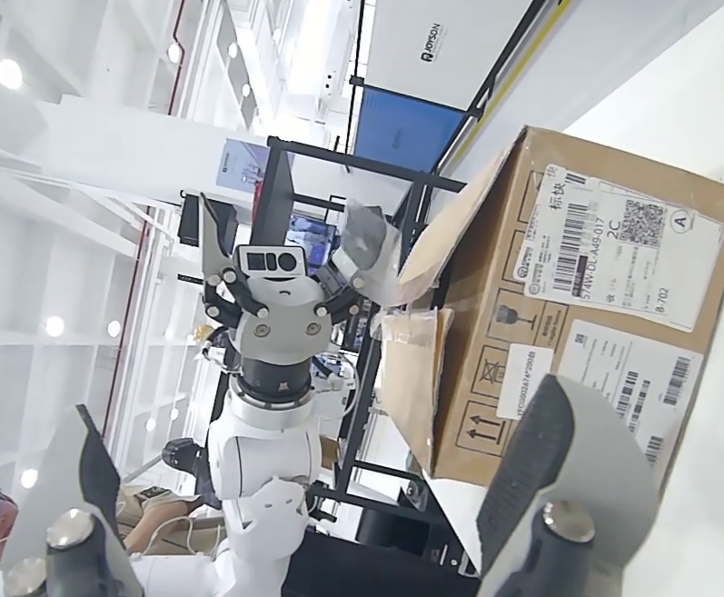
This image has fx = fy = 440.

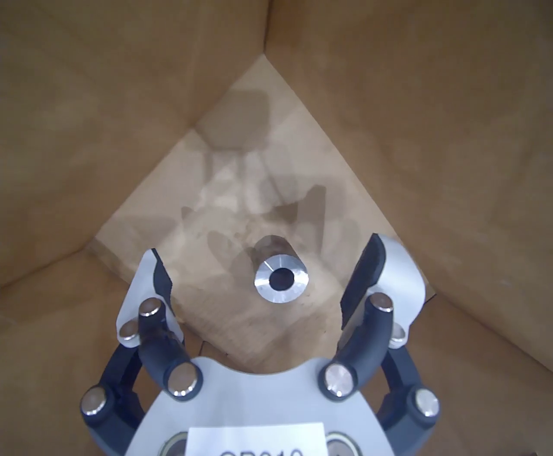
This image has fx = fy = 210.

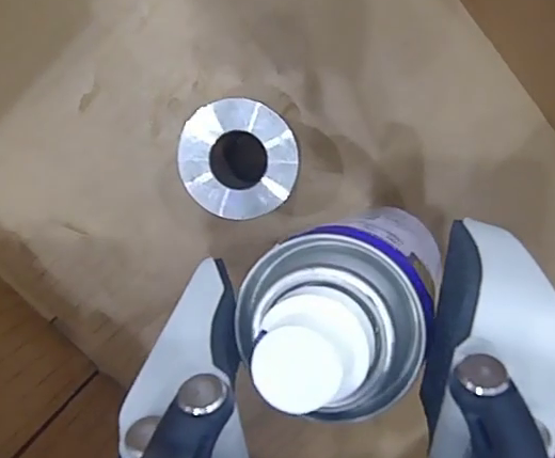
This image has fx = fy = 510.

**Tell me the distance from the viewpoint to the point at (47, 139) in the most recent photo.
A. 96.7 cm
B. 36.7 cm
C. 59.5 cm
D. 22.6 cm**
D

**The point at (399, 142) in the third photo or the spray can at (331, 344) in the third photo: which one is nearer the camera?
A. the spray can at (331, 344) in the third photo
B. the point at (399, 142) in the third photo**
A

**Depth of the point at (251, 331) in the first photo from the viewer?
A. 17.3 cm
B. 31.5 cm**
B

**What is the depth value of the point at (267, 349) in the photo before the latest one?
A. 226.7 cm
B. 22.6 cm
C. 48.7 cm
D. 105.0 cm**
B

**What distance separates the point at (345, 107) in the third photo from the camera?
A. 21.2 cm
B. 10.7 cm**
A

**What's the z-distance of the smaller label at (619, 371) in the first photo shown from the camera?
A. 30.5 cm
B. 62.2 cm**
A

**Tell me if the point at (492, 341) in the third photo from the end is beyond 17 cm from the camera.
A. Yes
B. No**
A

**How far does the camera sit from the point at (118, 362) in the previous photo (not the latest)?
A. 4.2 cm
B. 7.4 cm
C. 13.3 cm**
B

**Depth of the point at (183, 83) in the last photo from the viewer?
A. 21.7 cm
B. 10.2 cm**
A

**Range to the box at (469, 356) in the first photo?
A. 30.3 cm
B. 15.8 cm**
A

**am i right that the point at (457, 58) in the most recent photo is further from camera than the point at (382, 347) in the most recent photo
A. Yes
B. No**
A

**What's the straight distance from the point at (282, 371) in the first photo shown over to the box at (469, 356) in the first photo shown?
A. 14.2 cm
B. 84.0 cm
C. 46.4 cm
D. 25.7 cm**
A

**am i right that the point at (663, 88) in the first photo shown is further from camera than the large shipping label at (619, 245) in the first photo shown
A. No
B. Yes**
B

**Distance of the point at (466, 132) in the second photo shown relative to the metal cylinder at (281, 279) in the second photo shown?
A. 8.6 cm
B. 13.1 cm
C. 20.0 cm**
B

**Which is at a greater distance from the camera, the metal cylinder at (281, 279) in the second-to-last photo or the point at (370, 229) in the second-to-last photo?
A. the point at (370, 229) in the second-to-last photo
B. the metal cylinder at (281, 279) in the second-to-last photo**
A

